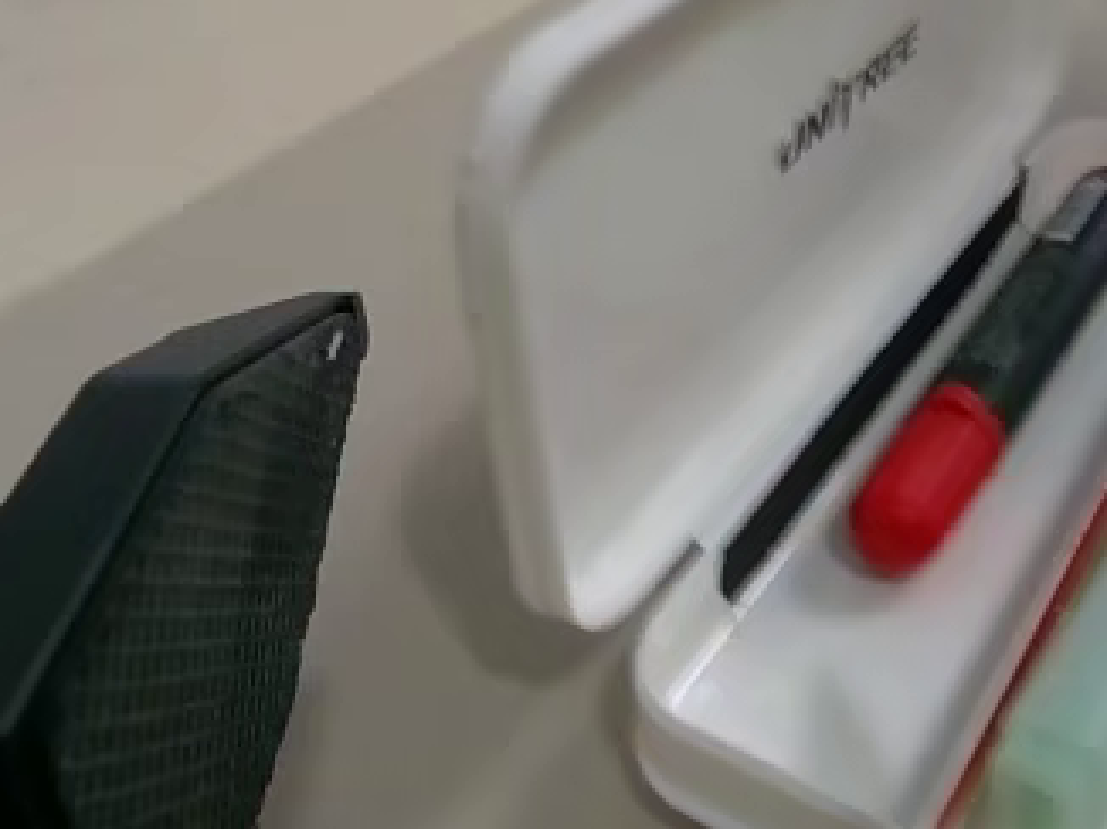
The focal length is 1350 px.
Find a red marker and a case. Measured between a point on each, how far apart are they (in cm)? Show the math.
Red marker: at (949, 443), depth ≈ 22.6 cm
Case: at (752, 181), depth ≈ 20.6 cm
Gap in the image plane ≈ 5.4 cm
Depth gap = 22.6 − 20.6 = 2.0 cm
Distance = √(gap in the image plane² + depth gap²) = √(5.4² + 2.0²) = 5.8 cm
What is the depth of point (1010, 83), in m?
0.308
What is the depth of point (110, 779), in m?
0.063
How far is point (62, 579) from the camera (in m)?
0.062
